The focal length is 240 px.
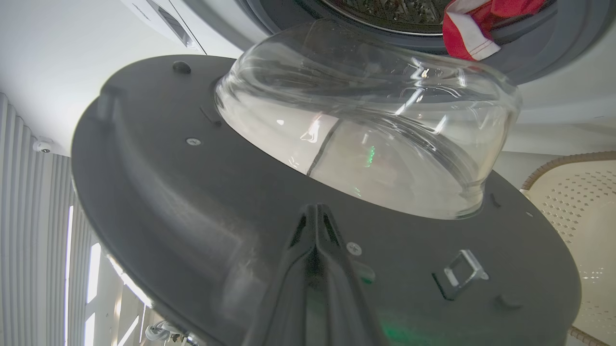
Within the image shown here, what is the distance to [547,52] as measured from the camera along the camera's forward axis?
0.775ft

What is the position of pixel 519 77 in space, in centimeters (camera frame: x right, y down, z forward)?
(25.2, -11.2, 26.9)

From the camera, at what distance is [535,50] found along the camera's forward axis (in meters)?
0.249

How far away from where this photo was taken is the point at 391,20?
368 millimetres

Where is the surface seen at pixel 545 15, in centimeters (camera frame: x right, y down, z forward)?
(25.6, -16.8, 23.7)

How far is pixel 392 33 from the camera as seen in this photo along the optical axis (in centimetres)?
36.9

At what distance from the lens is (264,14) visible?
0.864 ft

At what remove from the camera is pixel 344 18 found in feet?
1.159

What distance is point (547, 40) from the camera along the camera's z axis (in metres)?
0.237

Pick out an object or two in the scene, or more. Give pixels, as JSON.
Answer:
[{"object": "glass bowl", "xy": [376, 134]}]

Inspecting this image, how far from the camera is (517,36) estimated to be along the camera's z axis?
0.875ft
